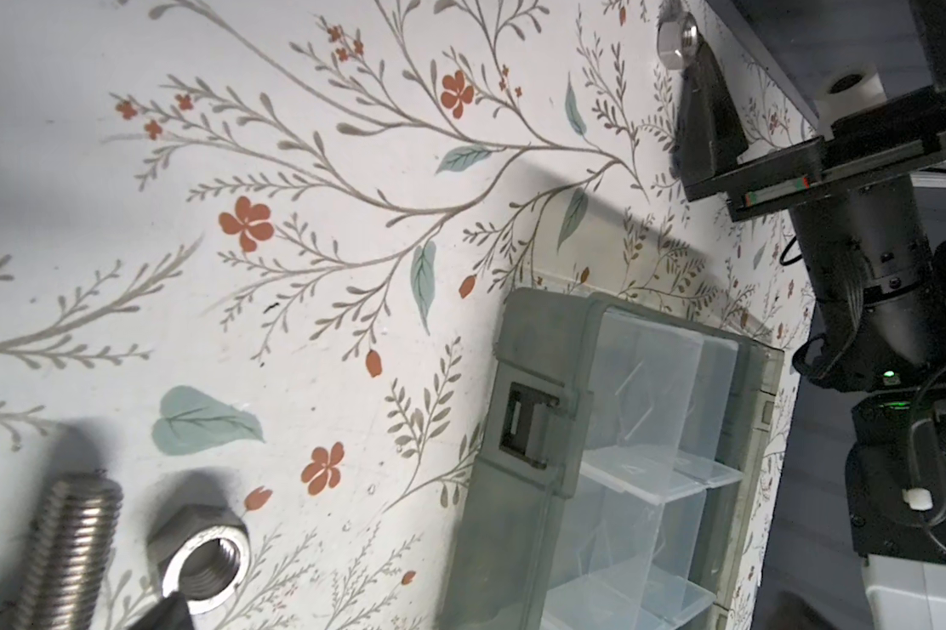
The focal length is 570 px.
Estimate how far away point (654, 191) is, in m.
0.330
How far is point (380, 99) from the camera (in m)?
0.187
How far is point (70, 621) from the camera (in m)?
0.130
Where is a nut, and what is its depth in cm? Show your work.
Pixel: (202, 542)
Opposite edges: (187, 505), (216, 606)
Span in pixels = sqrt((216 - 187)^2 + (606 - 505)^2) = 105 px
True span ≈ 2.8 cm
Depth = focal length * true span / span in pixels = 570 * 2.8 / 105 = 15.2 cm
